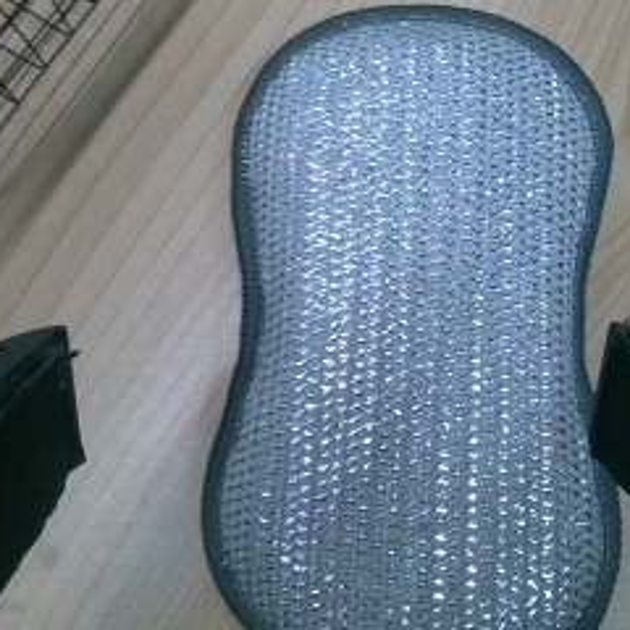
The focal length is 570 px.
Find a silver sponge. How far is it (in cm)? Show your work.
Position in the image: (410, 502)
Edges: (245, 318), (581, 318)
Size in the image = 581 − 245 = 336 px
Actual size ≈ 8.5 cm
Distance from the camera = focal length × actual size / size in the image = 570 × 8.5 / 336 = 14.4 cm
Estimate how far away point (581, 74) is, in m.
0.148
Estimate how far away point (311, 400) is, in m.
0.144
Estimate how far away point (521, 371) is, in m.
0.141
